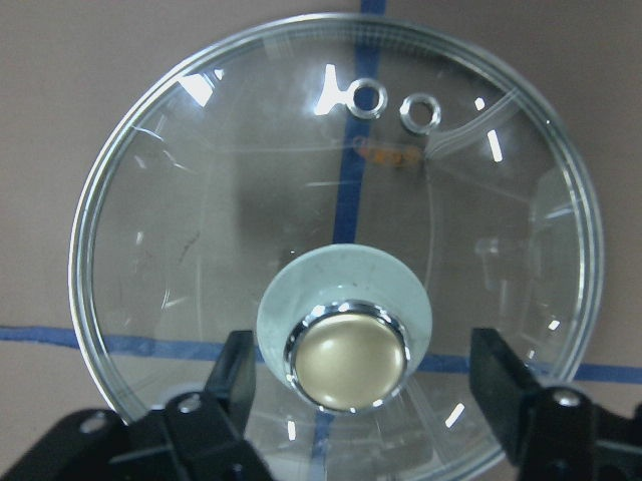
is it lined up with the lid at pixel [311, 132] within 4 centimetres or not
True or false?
false
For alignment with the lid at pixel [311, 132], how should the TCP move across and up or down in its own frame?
left: 2.0 centimetres, up: 7.4 centimetres
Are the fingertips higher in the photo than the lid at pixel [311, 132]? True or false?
false
